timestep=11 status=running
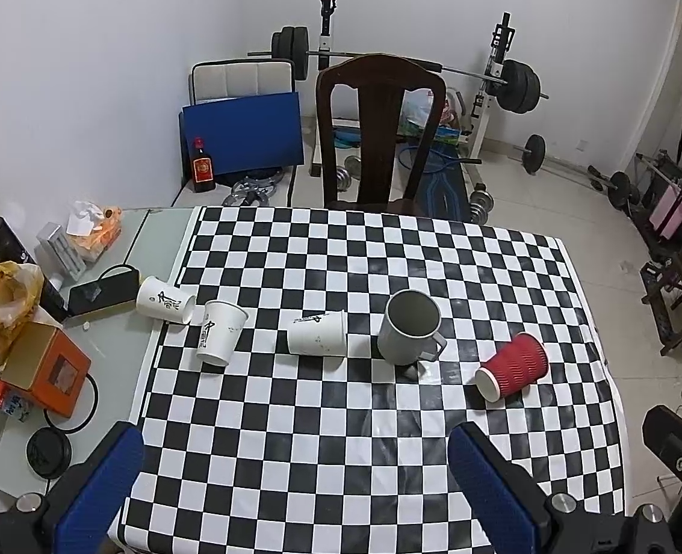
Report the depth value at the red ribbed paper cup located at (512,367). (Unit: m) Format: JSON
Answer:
{"result_m": 0.539}
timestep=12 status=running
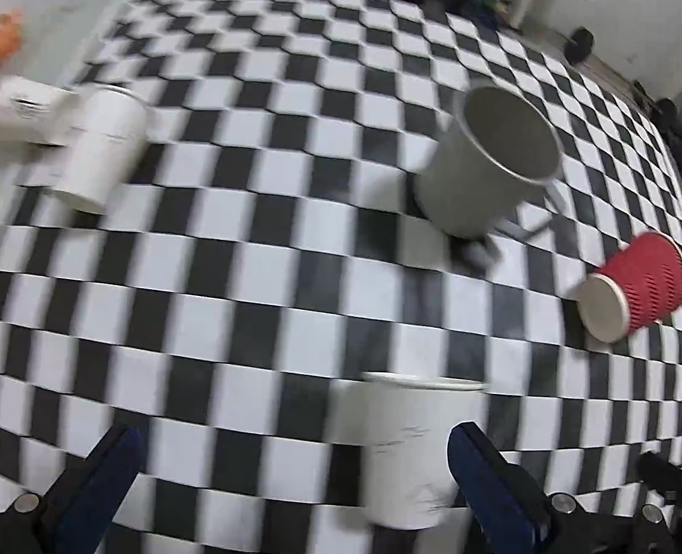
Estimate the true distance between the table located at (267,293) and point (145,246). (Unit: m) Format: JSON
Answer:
{"result_m": 0.102}
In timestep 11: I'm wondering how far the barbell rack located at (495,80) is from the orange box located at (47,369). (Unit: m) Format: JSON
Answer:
{"result_m": 2.337}
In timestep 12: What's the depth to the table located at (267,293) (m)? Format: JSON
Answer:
{"result_m": 0.256}
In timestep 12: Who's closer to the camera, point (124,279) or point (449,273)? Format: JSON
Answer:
{"result": "point (124,279)"}
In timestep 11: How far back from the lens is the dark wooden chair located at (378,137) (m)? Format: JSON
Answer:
{"result_m": 1.191}
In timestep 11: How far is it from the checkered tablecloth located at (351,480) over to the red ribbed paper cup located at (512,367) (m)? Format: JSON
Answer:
{"result_m": 0.305}
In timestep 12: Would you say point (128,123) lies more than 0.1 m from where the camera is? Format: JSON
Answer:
{"result": true}
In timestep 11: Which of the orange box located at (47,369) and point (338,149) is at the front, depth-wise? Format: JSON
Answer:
{"result": "orange box located at (47,369)"}
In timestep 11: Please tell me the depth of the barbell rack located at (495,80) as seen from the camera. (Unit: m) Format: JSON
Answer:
{"result_m": 1.816}
